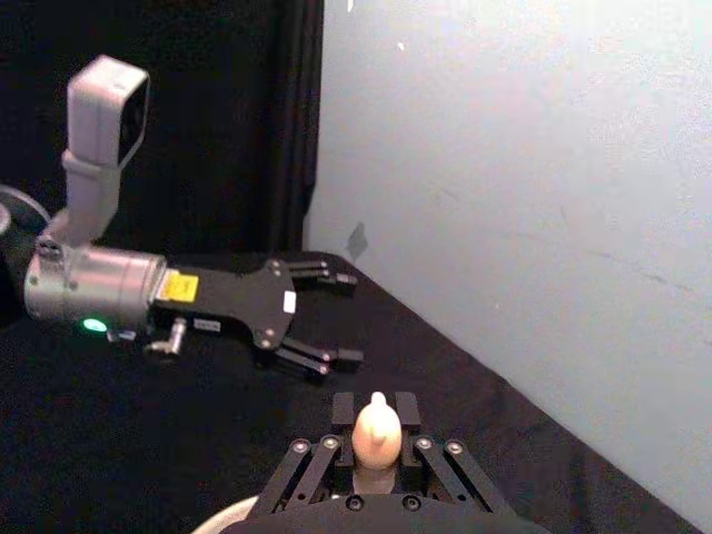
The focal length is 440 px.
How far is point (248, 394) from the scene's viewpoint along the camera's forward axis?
424mm

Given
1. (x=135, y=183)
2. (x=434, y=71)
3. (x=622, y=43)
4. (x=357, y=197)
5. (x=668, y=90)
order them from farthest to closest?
(x=135, y=183), (x=357, y=197), (x=434, y=71), (x=622, y=43), (x=668, y=90)

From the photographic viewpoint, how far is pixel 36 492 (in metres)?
0.29

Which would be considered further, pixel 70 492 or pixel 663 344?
pixel 663 344

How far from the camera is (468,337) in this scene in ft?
1.86

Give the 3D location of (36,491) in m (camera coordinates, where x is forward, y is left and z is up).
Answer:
(0.293, 0.214, -0.151)

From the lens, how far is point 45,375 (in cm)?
40.4

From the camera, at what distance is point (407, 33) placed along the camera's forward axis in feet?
2.08

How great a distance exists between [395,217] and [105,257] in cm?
46.9

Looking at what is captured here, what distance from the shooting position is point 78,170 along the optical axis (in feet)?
0.74

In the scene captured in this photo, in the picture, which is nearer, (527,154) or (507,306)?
(527,154)

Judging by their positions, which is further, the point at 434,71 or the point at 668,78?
the point at 434,71

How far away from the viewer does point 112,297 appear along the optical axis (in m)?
0.28

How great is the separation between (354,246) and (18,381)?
0.54m

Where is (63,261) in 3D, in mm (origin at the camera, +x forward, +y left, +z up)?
(273, 182, 3)

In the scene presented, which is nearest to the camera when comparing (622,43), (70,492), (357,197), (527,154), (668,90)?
(70,492)

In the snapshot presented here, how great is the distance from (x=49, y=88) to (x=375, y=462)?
34.26 inches

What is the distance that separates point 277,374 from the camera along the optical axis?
1.509ft

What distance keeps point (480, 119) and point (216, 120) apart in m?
0.56

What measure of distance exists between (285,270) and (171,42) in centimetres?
66.5

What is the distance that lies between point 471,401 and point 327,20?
2.463ft

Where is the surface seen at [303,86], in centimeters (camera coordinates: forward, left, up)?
(87.5, 10.1, 36.3)

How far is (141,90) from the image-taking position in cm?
22.1
